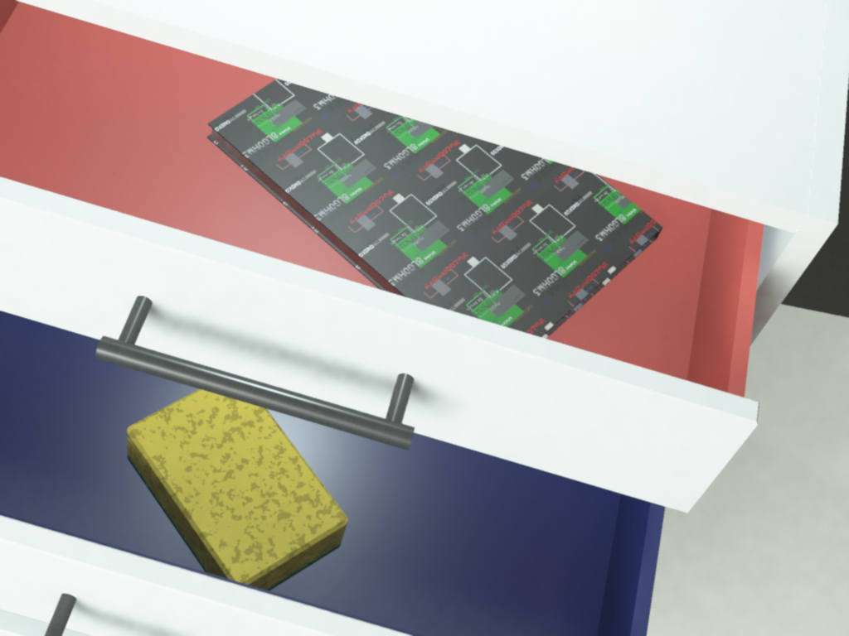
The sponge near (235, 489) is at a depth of 28.5 in.
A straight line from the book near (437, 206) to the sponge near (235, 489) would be 7.3 in long.
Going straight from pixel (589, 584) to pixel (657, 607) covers 16.3 in.
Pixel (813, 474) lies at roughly 49.4 in from the camera.
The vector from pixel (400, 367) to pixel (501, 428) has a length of 2.4 in.
